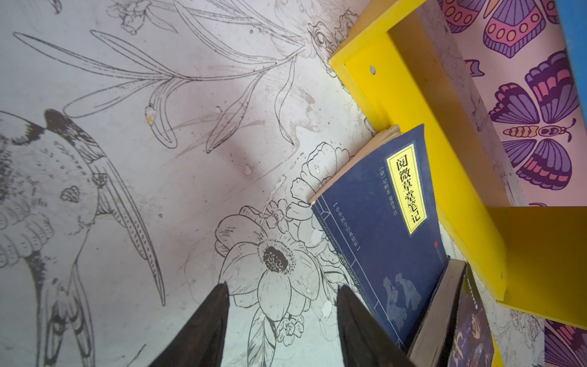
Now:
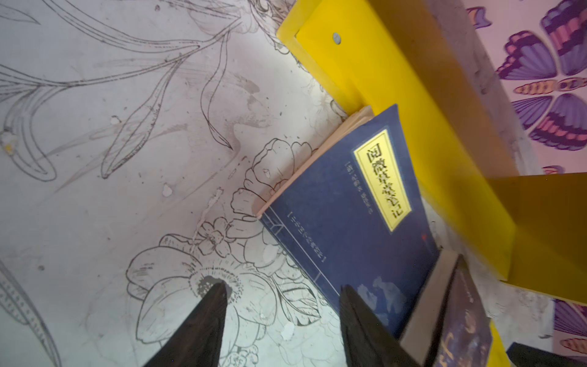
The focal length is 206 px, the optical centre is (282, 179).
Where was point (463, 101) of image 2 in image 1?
[464, 133]
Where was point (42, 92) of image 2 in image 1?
[175, 81]
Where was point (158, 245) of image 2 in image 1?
[238, 213]
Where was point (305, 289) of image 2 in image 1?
[341, 274]
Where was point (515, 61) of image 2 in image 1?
[503, 106]
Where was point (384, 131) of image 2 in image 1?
[411, 145]
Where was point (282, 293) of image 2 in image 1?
[323, 273]
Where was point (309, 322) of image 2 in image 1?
hidden
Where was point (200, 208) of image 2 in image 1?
[269, 189]
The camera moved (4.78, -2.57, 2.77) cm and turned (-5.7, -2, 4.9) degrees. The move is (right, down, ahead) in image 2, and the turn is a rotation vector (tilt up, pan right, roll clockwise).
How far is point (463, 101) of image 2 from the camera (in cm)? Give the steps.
Match in image 1: (464, 133)
Lens distortion: small
Without the rotation = (464, 133) rotated by (5.7, 2, -4.9) degrees = (478, 92)
Parallax in x = 478 - 463 = 15 px
Pixels from centre = 478 - 282 = 196 px
Depth = (focal length × move right - pixels from centre × move ahead) / parallax = (206 × 4.78 - 196 × 2.77) / 15 = (984.68 - 542.92) / 15 = 441.76 / 15 = 29.5 cm
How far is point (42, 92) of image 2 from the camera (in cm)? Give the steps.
Match in image 1: (175, 81)
Lens distortion: small, but non-square pixels can throw off triangulation
Depth ≈ 10.1 cm
